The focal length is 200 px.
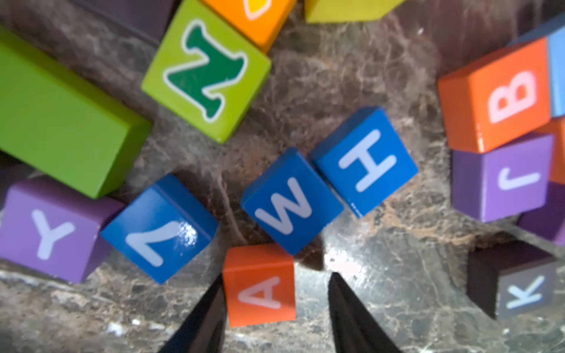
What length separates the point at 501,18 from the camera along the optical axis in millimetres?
80

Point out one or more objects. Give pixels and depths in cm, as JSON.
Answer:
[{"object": "block", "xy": [260, 288], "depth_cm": 8.4}]

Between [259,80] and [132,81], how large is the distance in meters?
0.051

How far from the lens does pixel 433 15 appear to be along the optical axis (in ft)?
0.254

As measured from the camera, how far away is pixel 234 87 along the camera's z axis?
60 millimetres

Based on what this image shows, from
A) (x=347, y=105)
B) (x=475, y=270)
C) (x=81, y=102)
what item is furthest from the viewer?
(x=475, y=270)

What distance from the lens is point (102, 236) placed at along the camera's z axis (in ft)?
0.239

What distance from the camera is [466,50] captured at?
0.082m

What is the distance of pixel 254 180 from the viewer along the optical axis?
88 millimetres

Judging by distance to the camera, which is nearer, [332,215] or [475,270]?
[332,215]

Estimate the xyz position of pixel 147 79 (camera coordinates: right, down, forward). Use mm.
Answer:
(-38, -25, 58)

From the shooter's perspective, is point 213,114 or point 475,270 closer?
point 213,114

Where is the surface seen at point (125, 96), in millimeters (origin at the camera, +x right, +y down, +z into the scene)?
(-58, -27, 75)

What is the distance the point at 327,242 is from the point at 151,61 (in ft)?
0.341

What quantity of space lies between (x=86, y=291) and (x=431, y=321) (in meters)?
0.187

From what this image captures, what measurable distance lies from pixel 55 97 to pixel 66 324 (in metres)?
0.106

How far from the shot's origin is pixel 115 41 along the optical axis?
0.071 meters

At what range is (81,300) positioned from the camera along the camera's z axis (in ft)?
0.314
